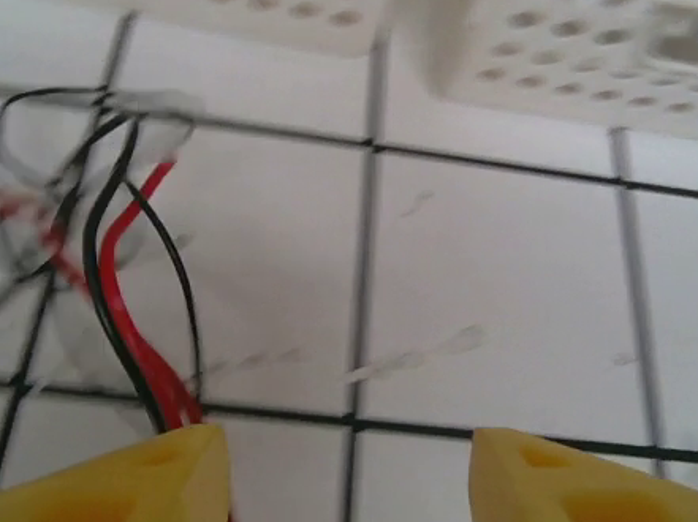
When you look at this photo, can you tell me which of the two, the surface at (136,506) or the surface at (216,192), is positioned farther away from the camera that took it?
the surface at (216,192)
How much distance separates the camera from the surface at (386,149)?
approximately 9.1 in
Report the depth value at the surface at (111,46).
approximately 9.1 in
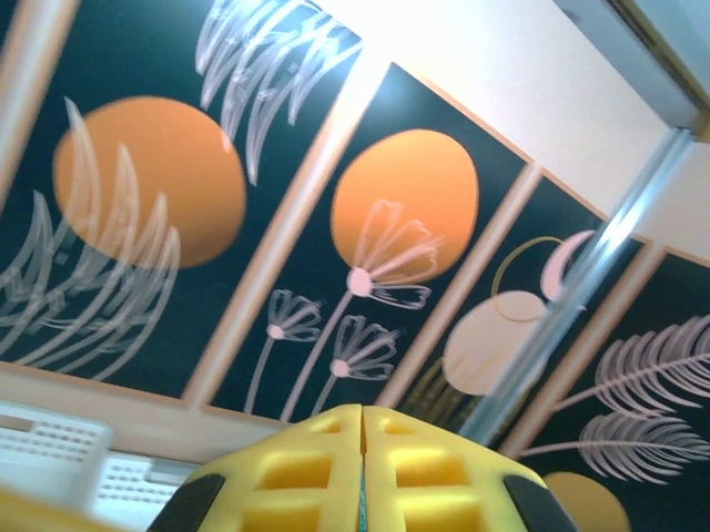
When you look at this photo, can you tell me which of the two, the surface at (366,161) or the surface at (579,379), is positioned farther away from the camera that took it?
the surface at (579,379)
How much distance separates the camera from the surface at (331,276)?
approximately 28.0 in
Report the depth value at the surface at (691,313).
approximately 28.6 in
